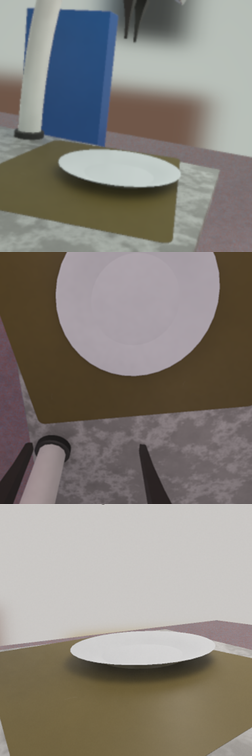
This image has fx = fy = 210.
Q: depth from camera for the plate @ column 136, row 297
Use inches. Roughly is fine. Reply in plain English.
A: Estimated at 14 inches.
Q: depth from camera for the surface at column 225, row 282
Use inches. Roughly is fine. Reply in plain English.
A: Estimated at 14 inches.
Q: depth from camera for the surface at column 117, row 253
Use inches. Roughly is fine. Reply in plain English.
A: Estimated at 13 inches.
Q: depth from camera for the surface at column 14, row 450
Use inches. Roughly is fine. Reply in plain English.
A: Estimated at 64 inches.
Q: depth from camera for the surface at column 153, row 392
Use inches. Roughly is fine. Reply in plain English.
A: Estimated at 18 inches.
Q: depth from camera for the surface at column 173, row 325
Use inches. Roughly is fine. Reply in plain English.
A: Estimated at 15 inches.
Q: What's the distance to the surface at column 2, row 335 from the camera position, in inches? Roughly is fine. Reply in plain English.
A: Close to 46 inches.
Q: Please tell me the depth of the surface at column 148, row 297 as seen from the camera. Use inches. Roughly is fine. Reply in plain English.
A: It's 14 inches away.
